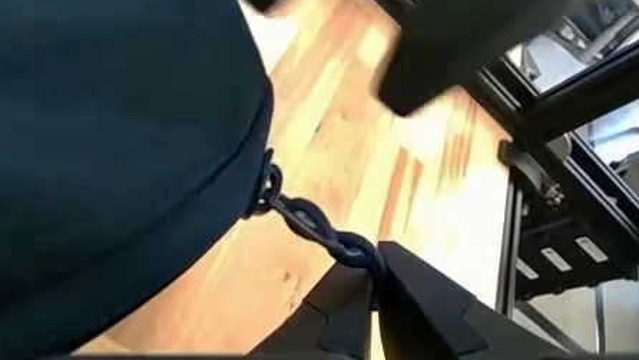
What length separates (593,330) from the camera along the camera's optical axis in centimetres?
218.7

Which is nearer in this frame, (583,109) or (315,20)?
(315,20)

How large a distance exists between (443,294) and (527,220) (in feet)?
1.585

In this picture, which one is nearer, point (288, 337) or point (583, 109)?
point (288, 337)

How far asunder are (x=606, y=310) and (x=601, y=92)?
2421mm

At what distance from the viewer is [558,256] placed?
52.3 cm

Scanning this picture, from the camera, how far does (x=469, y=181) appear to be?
1.241 feet

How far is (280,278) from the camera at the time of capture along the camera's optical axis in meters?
0.240

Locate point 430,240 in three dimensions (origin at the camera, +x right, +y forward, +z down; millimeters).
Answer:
(78, 321, 42)

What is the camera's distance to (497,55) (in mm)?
90

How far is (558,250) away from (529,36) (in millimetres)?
497

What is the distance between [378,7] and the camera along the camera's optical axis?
40.1 centimetres

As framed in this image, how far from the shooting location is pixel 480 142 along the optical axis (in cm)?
41.4

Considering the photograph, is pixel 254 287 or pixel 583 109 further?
pixel 583 109

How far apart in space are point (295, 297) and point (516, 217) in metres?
0.247

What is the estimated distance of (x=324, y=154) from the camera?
0.294m

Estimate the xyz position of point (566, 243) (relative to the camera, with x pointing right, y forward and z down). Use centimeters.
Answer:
(27.5, 50.3, 7.0)
